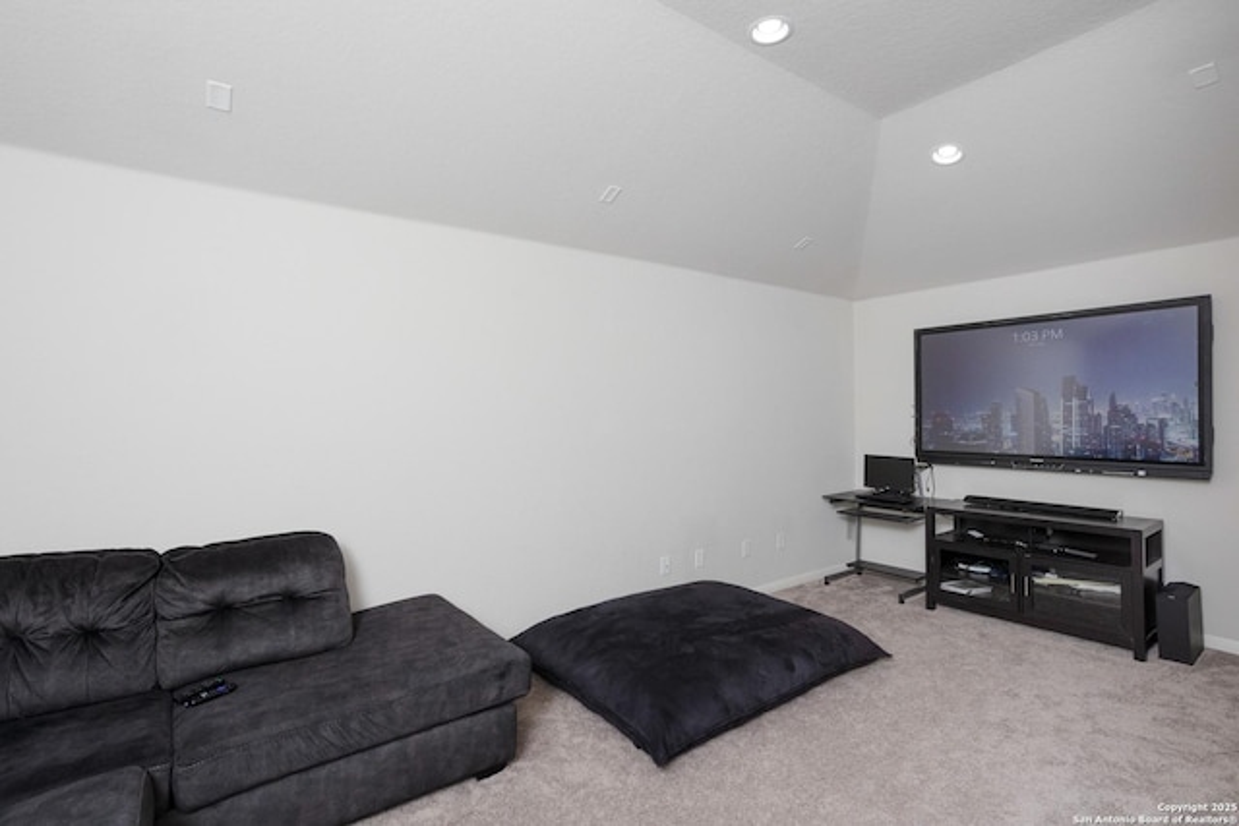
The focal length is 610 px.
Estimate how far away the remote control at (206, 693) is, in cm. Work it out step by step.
Edge pixels: (176, 703), (234, 682)
Actual span across the view ≈ 21.3 cm
Span in the image = √((234 − 176)² + (703 − 682)²) = 62 px
Depth = focal length × actual span / span in the image = 610 × 21.3 / 62 = 209.6 cm
